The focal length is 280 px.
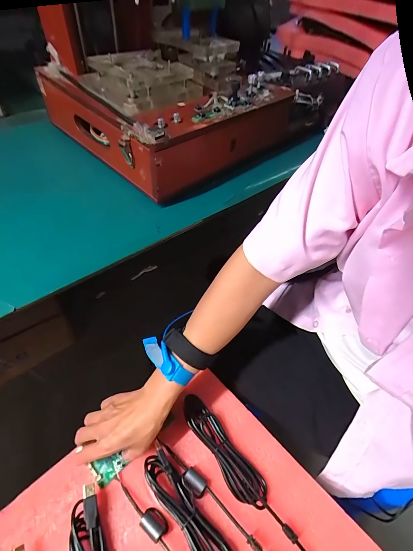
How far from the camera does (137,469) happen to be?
1.225 feet

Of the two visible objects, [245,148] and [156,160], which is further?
[245,148]

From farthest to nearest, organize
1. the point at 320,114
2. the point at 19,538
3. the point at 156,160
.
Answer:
the point at 320,114 → the point at 19,538 → the point at 156,160

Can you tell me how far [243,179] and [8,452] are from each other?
1021 millimetres

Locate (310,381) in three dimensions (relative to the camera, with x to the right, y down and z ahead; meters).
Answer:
(0.151, 0.154, 0.402)

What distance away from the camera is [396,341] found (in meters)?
0.25

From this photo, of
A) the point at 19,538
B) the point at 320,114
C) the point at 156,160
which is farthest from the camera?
the point at 320,114

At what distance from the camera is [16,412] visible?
849 mm

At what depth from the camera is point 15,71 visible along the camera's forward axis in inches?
22.10

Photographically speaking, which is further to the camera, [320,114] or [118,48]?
[320,114]

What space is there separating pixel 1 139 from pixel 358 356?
1.876 ft

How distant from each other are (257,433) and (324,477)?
11.6cm

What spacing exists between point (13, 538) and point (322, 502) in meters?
0.38

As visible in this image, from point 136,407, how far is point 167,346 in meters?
0.08

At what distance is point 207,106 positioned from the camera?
332 millimetres

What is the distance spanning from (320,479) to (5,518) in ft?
1.38

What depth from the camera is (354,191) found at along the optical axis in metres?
0.23

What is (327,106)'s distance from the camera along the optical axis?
0.51 m

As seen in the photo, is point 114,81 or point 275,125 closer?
point 114,81

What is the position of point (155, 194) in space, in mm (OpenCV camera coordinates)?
(-57, -91, 308)

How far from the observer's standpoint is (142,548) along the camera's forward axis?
327mm

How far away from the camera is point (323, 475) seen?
40.7 cm

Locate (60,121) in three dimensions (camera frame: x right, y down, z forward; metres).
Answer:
(-0.200, -0.211, 0.379)
